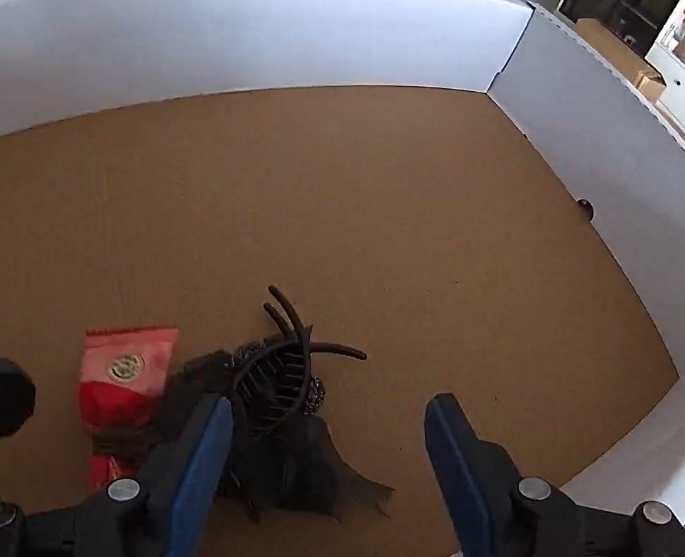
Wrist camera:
In this image, the depth of the spot at pixel (373, 97) is roughly 30.9 cm.
Measured from the camera, the farther of the spot at pixel (540, 26) and the spot at pixel (428, 500) is the spot at pixel (540, 26).
The depth gap between the spot at pixel (341, 392) and the farther spot at pixel (138, 134) is 5.3 cm.
The z-distance from the camera to the spot at pixel (155, 177) is 22.3 cm.
